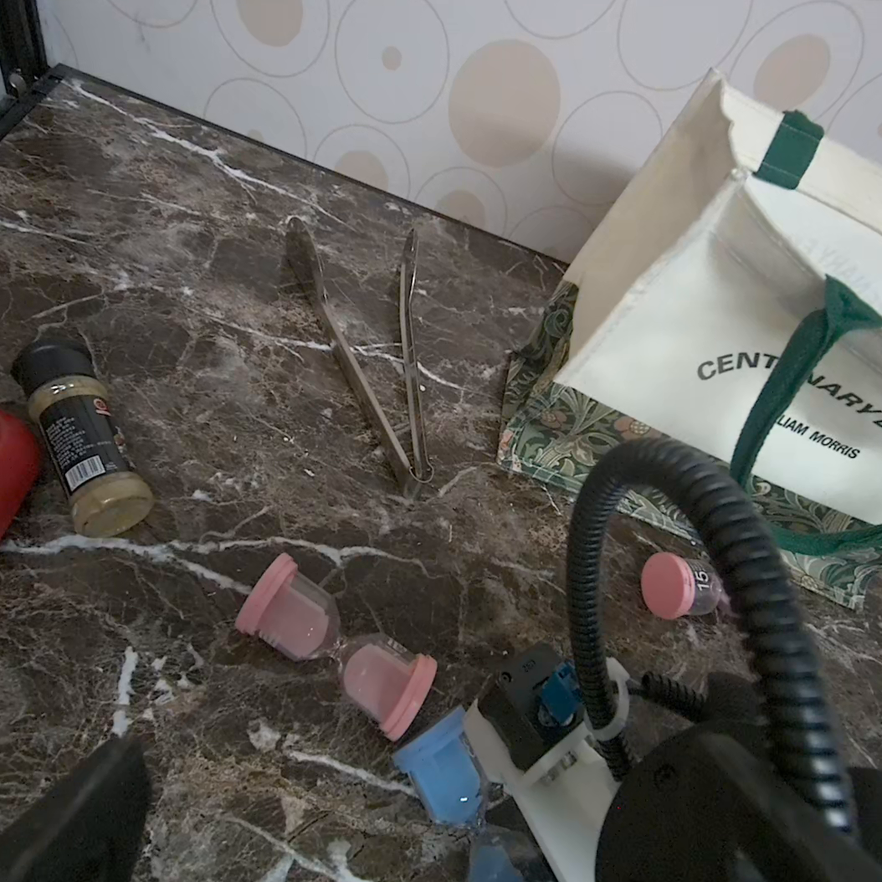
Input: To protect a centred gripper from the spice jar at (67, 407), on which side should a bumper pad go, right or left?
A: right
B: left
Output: B
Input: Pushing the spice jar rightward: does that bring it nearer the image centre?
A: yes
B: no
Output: A
